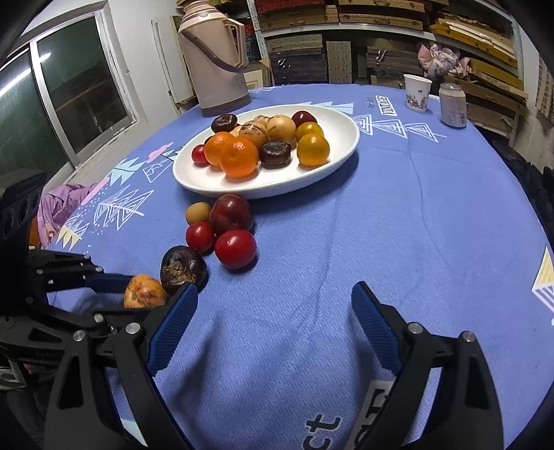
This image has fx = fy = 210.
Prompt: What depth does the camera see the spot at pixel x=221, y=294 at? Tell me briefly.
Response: Maybe 6.3 inches.

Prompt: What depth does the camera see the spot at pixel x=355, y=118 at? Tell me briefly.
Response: Maybe 13.7 inches.

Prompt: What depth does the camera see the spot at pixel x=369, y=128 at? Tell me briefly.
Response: Maybe 12.3 inches.

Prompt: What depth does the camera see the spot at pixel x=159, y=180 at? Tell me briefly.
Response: Maybe 12.7 inches.

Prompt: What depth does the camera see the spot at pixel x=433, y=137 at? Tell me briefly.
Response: Maybe 10.5 inches.

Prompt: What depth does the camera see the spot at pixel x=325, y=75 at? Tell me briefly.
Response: Maybe 44.9 inches.

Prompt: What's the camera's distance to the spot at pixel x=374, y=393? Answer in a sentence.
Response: The depth is 3.5 inches.

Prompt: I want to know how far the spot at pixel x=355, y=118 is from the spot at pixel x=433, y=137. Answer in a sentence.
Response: The distance is about 6.1 inches.

